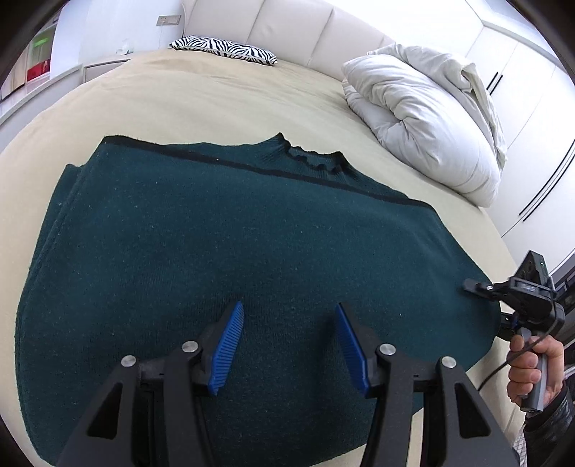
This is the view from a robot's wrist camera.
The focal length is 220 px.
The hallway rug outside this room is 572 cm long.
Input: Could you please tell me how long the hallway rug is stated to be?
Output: 572 cm
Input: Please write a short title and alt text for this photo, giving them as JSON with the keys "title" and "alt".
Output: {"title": "Garment Laid Out on a Bed", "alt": "A dark green garment lies on a beige bed, with blue-tipped black grippers in front and a hand holding a black device at the right."}
Input: Calculate the distance from the dark green knitted sweater @ <230, 259> to the beige bed sheet @ <215, 104>. Measure in millimetres. Roughly is fine. Write numbers in words.
Output: Two hundred eighty-two millimetres.
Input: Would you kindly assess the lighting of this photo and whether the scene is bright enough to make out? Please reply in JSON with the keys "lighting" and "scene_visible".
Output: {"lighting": "bright and fairly even", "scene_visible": true}
Input: Is the dark green knitted sweater @ <230, 259> or the spot at pixel <377, 236> the nearer one?
Output: The dark green knitted sweater @ <230, 259>.
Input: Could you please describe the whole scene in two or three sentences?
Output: A dark green garment is spread out on a bed with a light beige cover, with a bundle of white bedding and a black-and-white striped item further back. Black gripper fingers with blue tips reach in from the bottom of the view. At the right edge, a person's hand holds a similar black device near the garment.
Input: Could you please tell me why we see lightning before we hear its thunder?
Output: Light travels much faster than sound, so the flash reaches us first.
